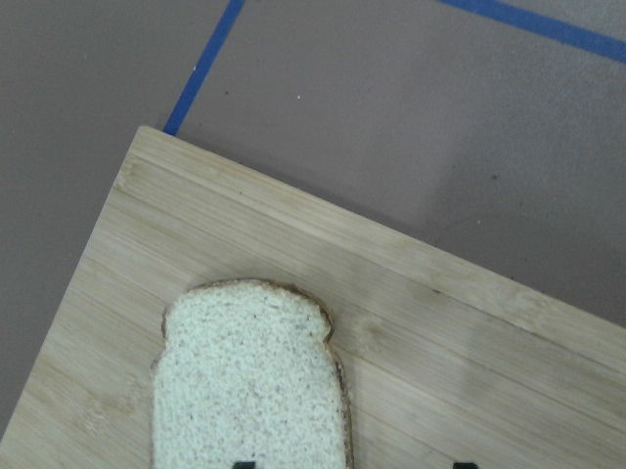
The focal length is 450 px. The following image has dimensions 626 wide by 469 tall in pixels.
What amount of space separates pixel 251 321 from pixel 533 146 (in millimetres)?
166

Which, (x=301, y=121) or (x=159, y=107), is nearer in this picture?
(x=301, y=121)

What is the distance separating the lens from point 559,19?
0.227 m

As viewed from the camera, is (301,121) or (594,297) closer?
(594,297)

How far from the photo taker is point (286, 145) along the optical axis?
0.260 m

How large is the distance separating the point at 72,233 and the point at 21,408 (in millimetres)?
113

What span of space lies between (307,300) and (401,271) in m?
0.048

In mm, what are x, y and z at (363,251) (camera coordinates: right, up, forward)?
(25, -9, 227)

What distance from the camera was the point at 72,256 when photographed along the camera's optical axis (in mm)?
291

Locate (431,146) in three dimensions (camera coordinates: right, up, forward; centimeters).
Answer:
(6.3, 4.6, 23.9)

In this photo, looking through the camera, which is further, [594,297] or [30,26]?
[30,26]

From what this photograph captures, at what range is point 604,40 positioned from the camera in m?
0.221

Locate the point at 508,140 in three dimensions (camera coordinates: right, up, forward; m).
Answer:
(0.099, 0.047, 0.229)

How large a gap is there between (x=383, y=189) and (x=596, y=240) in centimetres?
10.5

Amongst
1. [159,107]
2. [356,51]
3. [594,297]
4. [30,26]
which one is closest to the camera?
[594,297]

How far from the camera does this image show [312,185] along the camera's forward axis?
253mm

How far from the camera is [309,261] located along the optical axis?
23.4 centimetres

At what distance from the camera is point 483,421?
204 mm

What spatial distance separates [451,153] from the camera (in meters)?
0.236

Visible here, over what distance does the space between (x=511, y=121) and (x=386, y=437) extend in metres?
0.168

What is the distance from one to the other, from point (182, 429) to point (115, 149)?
176 mm

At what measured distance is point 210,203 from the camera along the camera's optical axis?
0.252 meters

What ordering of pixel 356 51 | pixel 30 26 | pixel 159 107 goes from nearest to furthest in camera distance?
pixel 356 51 → pixel 159 107 → pixel 30 26
